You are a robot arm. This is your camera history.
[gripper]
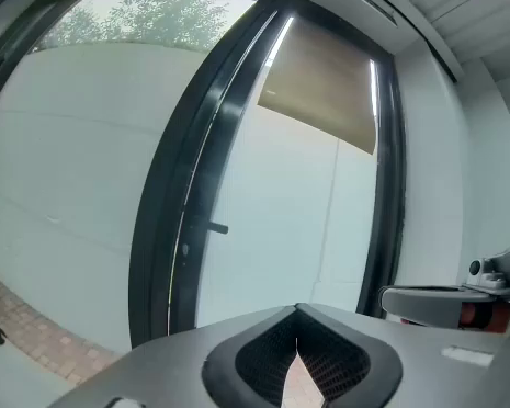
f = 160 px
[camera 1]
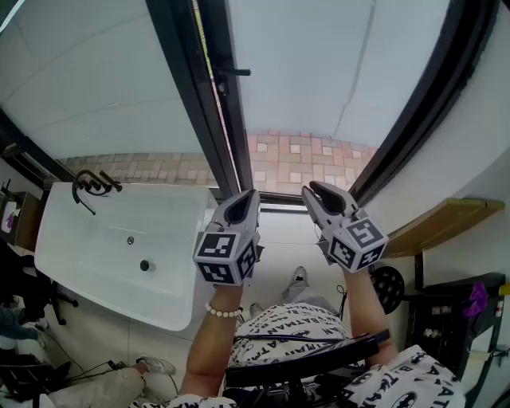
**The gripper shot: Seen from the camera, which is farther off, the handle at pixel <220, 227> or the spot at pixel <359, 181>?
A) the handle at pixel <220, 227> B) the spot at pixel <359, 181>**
B) the spot at pixel <359, 181>

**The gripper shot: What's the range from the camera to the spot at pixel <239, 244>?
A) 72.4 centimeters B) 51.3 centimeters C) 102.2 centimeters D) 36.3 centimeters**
B) 51.3 centimeters

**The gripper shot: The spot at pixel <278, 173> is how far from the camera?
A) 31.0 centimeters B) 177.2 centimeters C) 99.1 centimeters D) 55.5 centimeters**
D) 55.5 centimeters

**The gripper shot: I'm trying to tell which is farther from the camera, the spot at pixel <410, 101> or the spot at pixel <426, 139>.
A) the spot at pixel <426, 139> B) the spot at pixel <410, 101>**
B) the spot at pixel <410, 101>

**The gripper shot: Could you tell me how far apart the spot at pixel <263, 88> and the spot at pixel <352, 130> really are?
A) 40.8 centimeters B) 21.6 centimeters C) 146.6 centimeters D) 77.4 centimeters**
A) 40.8 centimeters

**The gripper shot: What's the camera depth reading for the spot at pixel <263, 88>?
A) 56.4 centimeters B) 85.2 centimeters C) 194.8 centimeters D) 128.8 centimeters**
A) 56.4 centimeters

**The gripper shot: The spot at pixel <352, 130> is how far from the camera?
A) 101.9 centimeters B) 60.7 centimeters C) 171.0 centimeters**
B) 60.7 centimeters

